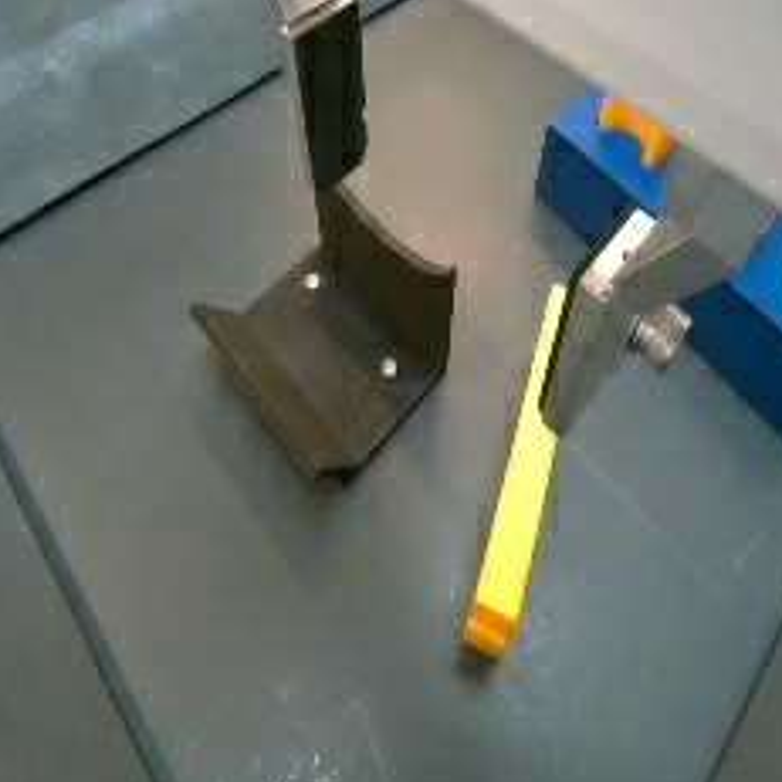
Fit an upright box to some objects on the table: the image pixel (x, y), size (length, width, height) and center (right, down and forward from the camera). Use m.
- yellow stick: [499, 597]; [0.128, 0.022, 0.054]; [0.068, 0.038, 0.277] m
- black metal bracket: [343, 346]; [0.118, 0.105, 0.060]; [-0.042, -0.031, 0.319] m

